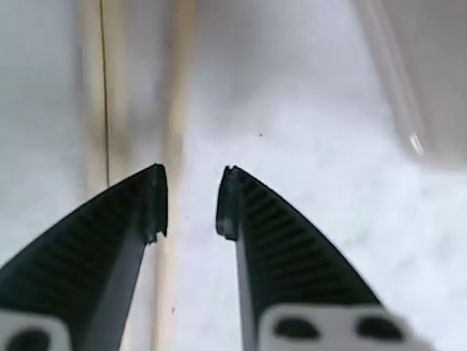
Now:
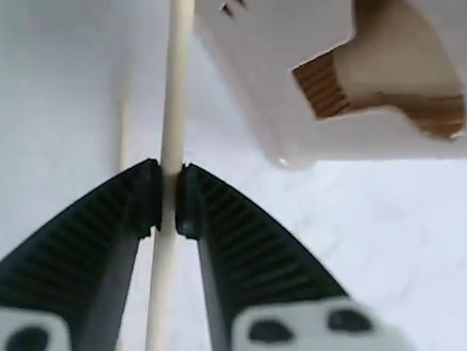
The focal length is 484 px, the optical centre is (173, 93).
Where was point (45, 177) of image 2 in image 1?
[49, 152]
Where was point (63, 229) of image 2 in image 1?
on the gripper
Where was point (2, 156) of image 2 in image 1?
out of view
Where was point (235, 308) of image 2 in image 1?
on the gripper
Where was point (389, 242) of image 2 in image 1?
out of view
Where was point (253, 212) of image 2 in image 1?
on the gripper
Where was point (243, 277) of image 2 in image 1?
on the gripper
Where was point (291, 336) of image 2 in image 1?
on the gripper
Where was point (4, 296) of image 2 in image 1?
on the gripper
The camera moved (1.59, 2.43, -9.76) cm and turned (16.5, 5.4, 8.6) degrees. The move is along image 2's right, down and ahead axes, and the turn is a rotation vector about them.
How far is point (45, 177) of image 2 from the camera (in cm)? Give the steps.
Match in image 1: (49, 152)
Lens distortion: small
With the camera's turn undone = (49, 152) rotated by (-16.5, -5.4, -8.6) degrees = (8, 331)
Shift in y = 331 - 177 = 154 px
Pixels from centre = 331 - 93 = 238 px
Depth = (focal length * move down - pixels from centre * move ahead) / shift = (484 * 2.43 - 238 * (-9.76)) / 154 = (1176.12 - (-2322.88)) / 154 = 3499 / 154 = 22.7 cm
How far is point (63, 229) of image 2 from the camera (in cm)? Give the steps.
Match in image 1: it moves with the camera, so can't triangulate
Depth ~ 10.5 cm
